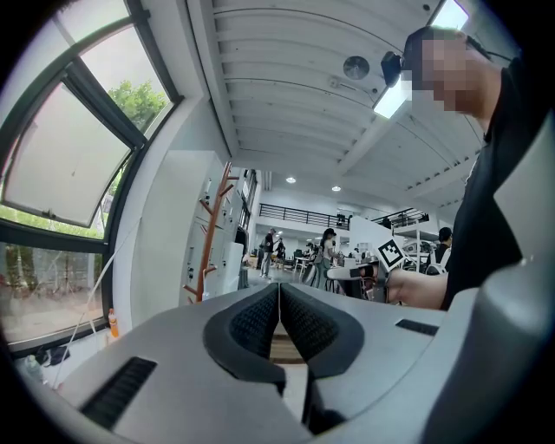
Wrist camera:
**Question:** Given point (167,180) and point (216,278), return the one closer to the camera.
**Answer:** Point (167,180).

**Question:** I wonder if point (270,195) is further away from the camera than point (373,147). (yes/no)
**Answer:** Yes.

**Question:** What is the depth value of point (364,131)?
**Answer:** 145 centimeters.

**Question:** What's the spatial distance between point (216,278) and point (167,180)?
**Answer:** 99 centimeters.

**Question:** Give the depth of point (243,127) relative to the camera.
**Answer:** 176 centimeters.

